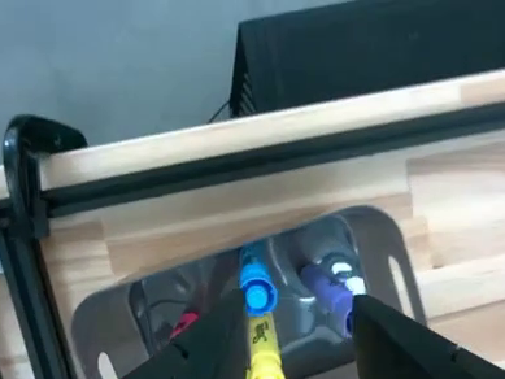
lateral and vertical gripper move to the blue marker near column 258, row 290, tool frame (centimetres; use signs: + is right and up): -1.4, -3.4
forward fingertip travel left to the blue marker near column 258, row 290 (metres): 0.078
